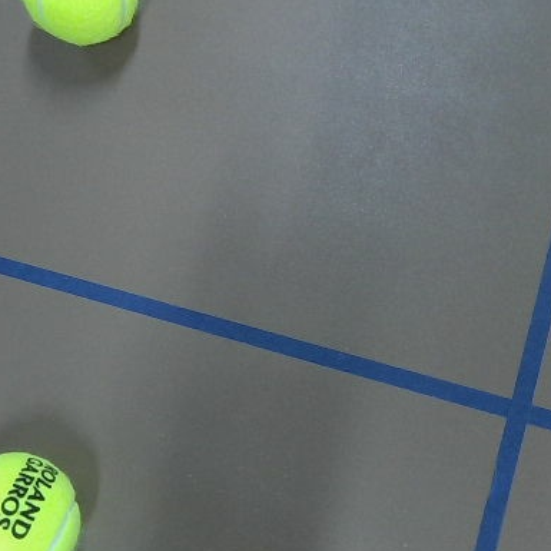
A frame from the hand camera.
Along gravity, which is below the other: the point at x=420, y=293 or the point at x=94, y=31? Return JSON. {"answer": "point at x=420, y=293"}
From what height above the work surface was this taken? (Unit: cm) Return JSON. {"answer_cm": 36.9}
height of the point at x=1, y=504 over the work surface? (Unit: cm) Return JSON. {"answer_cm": 6.3}
